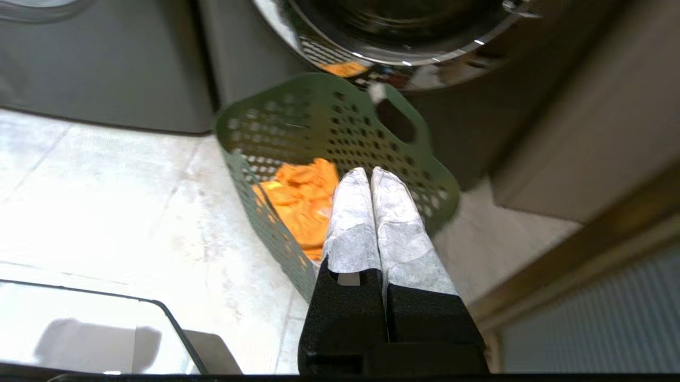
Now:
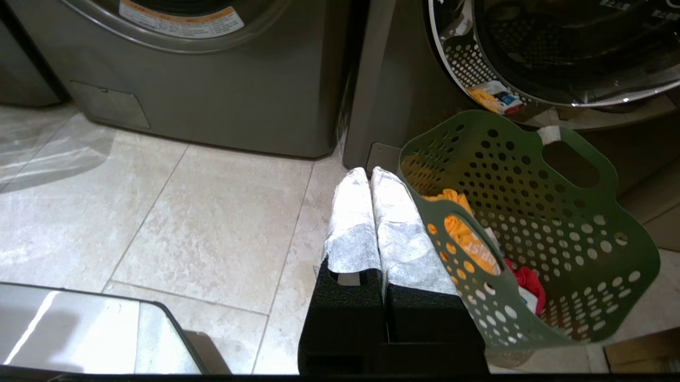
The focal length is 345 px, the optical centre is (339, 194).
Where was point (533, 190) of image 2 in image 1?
[378, 151]
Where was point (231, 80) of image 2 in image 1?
[87, 52]
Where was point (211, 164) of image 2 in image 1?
[94, 141]
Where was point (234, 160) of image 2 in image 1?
[118, 137]
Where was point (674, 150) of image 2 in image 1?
[518, 111]
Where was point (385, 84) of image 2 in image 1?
[228, 50]
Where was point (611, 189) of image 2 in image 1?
[426, 143]
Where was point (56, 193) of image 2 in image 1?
out of view
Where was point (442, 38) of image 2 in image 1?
out of view
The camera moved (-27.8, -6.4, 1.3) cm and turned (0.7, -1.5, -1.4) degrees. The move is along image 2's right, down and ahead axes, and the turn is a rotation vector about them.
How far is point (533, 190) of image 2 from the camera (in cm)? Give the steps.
Match in image 1: (378, 151)
Lens distortion: small
Without the rotation = (378, 151) rotated by (-0.7, 1.5, 1.4) degrees = (388, 156)
Shift in x = 388 - 533 = -145 px
Pixels from centre = 388 - 339 = 49 px
Depth = (focal length · move right - pixels from centre · move ahead) / shift = (345 · (-27.8) - 49 · 1.3) / (-145) = (-9591 - 63.7) / (-145) = -9654.7 / (-145) = 66.6 cm
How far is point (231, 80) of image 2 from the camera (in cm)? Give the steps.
Match in image 1: (87, 52)
Lens distortion: small
Without the rotation = (87, 52) rotated by (-0.7, 1.5, 1.4) degrees = (105, 54)
Shift in x = 105 - 231 = -126 px
Pixels from centre = 105 - 339 = -234 px
Depth = (focal length · move right - pixels from centre · move ahead) / shift = (345 · (-27.8) - (-234) · 1.3) / (-126) = (-9591 - (-304.2)) / (-126) = -9286.8 / (-126) = 73.7 cm
